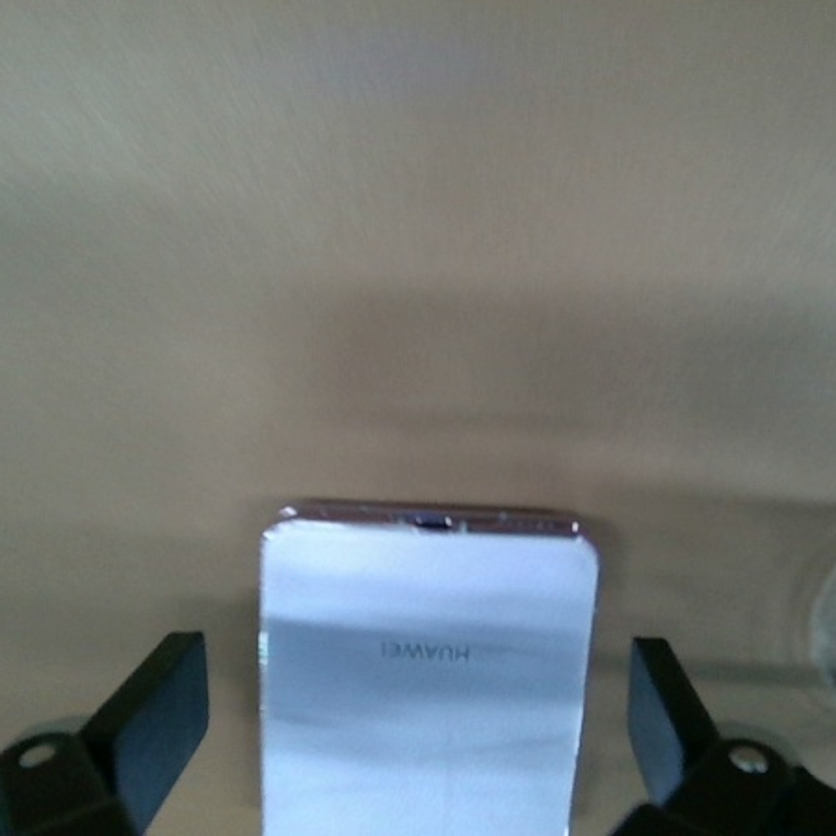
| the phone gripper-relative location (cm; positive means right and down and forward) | 0.0, -0.2, 0.3 |
